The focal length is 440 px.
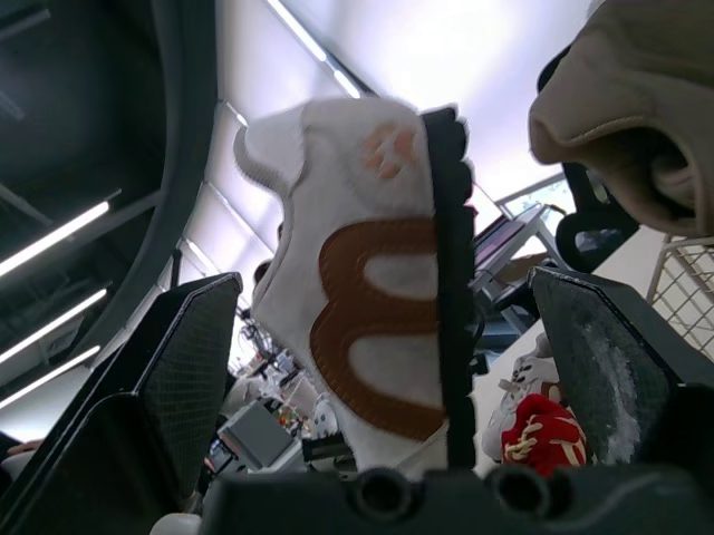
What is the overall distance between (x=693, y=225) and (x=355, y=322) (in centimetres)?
17.8

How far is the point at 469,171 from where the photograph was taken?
129 mm

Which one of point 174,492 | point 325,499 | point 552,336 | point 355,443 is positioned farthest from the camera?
point 355,443

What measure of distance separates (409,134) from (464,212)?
2.8 cm

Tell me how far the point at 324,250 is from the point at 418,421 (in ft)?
0.189

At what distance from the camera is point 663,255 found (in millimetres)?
232

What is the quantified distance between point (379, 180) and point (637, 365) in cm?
8.2

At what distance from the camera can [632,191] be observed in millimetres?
215

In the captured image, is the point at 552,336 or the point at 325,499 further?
the point at 552,336

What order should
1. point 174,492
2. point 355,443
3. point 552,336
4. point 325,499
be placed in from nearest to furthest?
point 325,499, point 174,492, point 552,336, point 355,443

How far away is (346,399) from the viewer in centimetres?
12.6

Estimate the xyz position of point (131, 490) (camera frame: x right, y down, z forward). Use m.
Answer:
(-0.034, 0.033, 0.063)

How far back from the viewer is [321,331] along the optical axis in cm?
12.4

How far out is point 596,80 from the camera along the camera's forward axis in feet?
0.565

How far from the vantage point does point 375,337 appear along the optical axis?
0.123 m

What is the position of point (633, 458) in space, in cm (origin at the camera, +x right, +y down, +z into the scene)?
(4.2, 3.0, 6.7)

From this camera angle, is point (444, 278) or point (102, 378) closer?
point (102, 378)

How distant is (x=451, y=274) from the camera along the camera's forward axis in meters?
0.125

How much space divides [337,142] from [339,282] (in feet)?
0.139

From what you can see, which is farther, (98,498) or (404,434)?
(404,434)

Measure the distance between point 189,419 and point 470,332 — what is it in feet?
0.272

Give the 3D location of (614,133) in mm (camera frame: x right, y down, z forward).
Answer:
(116, -62, 199)

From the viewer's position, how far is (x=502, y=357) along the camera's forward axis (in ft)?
2.329
